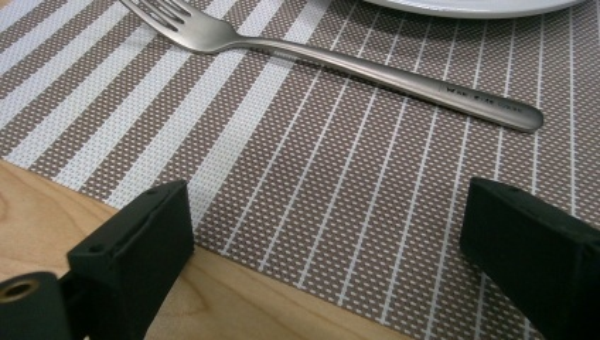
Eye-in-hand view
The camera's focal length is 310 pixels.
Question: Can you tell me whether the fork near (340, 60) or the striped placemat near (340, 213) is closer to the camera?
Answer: the striped placemat

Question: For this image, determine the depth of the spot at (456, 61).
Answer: around 5.4in

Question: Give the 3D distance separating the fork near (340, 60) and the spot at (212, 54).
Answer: around 2.3in

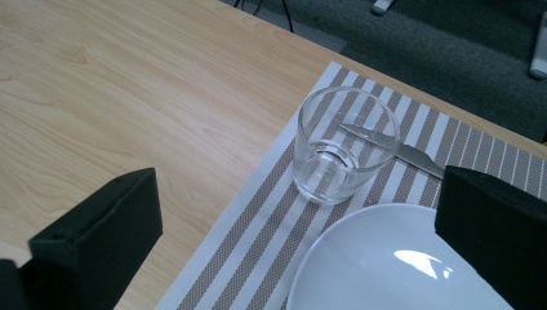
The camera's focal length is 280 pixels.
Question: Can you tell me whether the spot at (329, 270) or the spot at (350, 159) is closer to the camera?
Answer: the spot at (329, 270)

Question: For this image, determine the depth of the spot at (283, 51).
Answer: around 13.9in

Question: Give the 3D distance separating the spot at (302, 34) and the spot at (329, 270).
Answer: around 52.2in

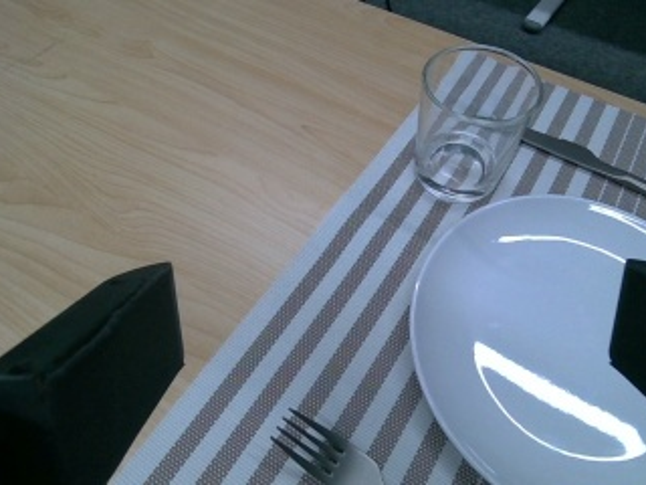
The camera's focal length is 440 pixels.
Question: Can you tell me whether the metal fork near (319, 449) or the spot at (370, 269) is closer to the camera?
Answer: the metal fork near (319, 449)

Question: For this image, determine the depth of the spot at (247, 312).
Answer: around 11.2in

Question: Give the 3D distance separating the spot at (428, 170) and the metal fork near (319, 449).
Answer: around 7.5in

